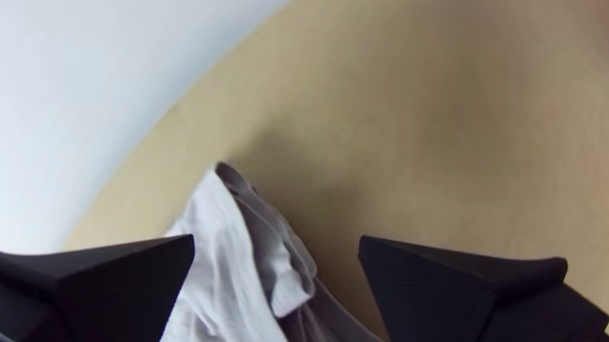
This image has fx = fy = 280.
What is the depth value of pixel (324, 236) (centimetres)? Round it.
19 centimetres

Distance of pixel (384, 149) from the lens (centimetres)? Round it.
19 centimetres

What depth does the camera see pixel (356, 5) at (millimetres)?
264 millimetres

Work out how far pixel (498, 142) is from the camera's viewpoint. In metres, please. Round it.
0.16 metres

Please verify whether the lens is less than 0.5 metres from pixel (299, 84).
yes

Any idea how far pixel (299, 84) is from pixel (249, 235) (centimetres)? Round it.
16 centimetres

